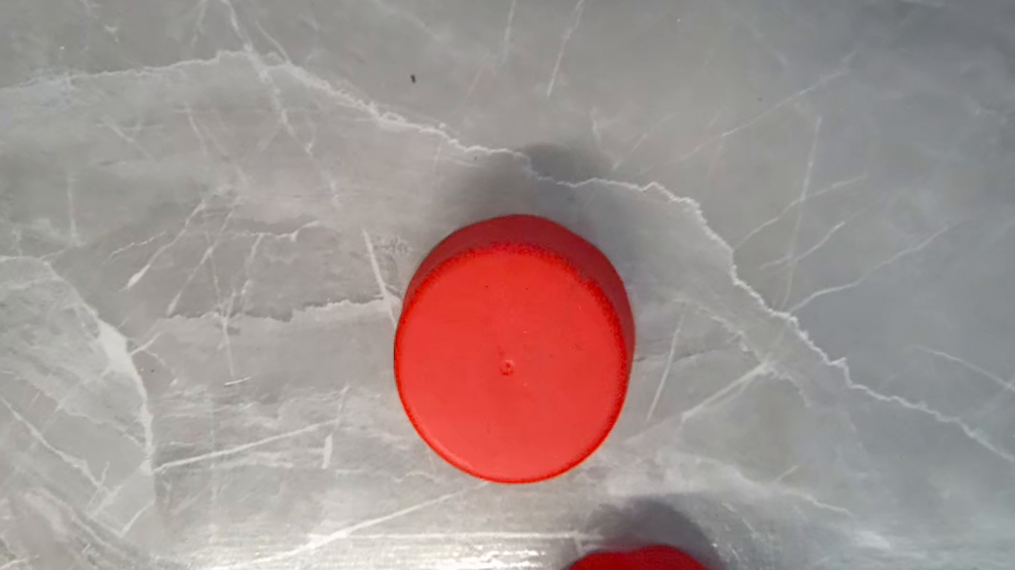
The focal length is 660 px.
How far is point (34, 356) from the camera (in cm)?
23.5
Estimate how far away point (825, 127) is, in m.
0.185
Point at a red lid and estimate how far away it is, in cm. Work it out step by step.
Position in the image: (512, 348)
Opposite edges: (398, 325), (629, 372)
Size in the image = √((629 - 398)² + (372 - 325)²) = 236 px
Physical size ≈ 6.4 cm
Distance = focal length × physical size / size in the image = 660 × 6.4 / 236 = 17.9 cm
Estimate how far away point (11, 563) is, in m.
0.249
